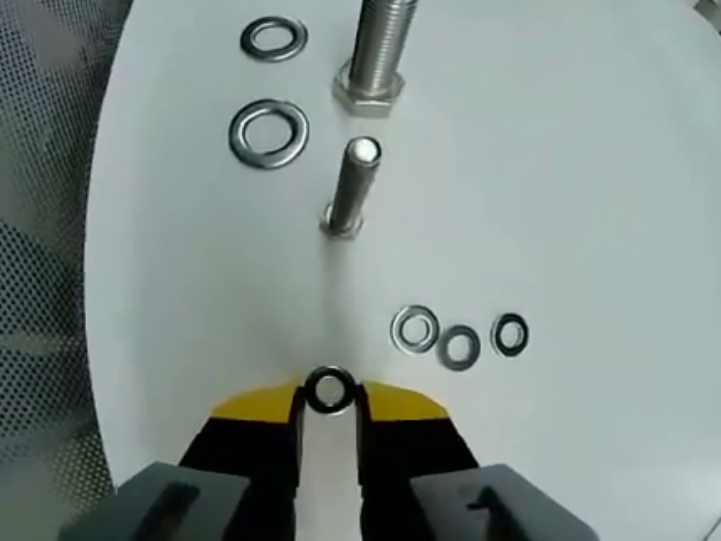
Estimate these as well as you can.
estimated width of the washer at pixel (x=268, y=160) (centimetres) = 3.5
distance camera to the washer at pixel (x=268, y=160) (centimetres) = 14.9
